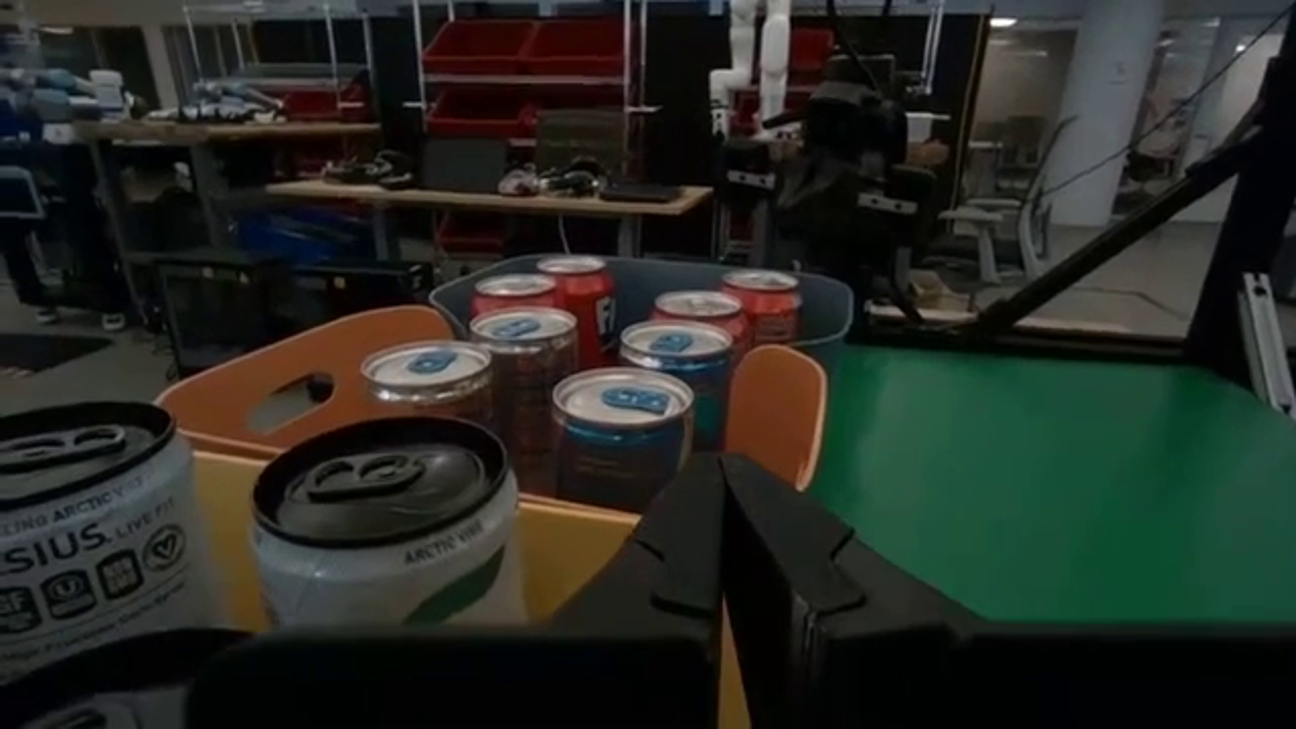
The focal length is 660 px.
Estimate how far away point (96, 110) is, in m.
2.98
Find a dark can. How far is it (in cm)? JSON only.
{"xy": [622, 406], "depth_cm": 23.6}
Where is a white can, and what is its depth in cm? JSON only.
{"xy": [385, 503], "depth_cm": 14.1}
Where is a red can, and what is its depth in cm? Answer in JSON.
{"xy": [588, 290], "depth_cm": 48.3}
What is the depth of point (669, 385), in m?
0.25
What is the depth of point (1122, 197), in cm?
401.9
